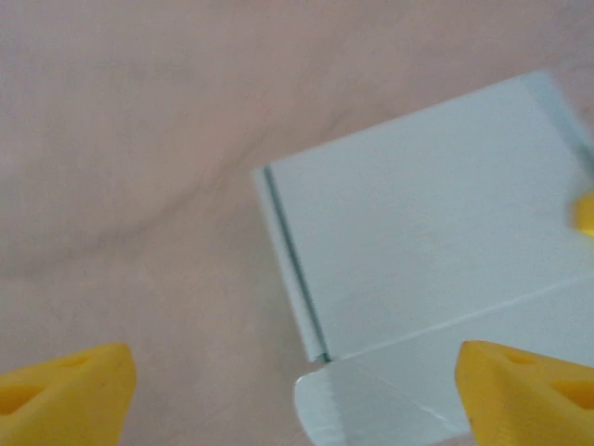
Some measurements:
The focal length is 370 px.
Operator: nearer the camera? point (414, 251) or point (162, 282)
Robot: Point (414, 251).
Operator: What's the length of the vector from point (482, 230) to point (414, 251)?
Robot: 3.1 centimeters.
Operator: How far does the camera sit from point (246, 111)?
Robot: 25.6 centimeters.
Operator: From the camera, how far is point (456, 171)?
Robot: 17.3 centimeters.
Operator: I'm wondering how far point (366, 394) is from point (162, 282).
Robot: 12.0 centimeters.
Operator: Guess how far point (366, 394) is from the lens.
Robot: 15.1 centimeters.
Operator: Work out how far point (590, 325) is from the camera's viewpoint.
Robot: 14.5 centimeters.
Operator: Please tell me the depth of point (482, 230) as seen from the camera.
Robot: 16.2 centimeters.
